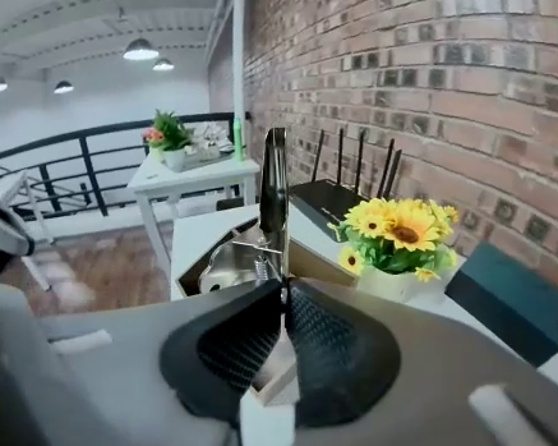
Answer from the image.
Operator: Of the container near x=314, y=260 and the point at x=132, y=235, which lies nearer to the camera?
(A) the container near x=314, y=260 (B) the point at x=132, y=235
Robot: A
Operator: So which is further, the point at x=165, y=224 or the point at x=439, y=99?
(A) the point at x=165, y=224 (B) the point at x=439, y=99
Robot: A
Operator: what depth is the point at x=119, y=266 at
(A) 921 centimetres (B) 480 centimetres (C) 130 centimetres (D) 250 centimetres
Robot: C
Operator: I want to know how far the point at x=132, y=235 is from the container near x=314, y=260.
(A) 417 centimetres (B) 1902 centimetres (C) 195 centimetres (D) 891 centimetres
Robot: C
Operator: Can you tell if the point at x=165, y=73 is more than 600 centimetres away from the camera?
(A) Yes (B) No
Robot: B
